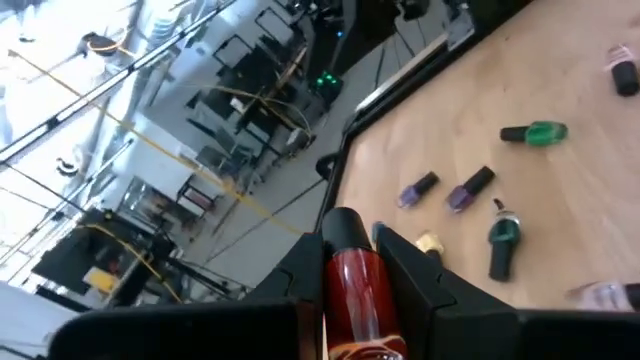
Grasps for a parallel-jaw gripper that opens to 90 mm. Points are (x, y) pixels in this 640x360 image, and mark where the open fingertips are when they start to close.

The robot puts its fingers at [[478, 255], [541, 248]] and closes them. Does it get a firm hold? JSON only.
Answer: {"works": true}

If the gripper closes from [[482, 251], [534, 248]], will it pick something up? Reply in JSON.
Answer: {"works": true}

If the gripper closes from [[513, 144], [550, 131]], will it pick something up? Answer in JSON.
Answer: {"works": false, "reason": "too_narrow"}

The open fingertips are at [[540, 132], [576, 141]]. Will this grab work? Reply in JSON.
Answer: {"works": false, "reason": "finger_hits_object"}

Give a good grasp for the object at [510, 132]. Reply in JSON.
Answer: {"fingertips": [[494, 143], [578, 132]]}

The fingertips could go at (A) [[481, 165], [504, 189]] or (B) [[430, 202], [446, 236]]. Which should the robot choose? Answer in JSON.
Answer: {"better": "A", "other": "misses"}

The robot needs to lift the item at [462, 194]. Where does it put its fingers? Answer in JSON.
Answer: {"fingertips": [[443, 218], [506, 163]]}

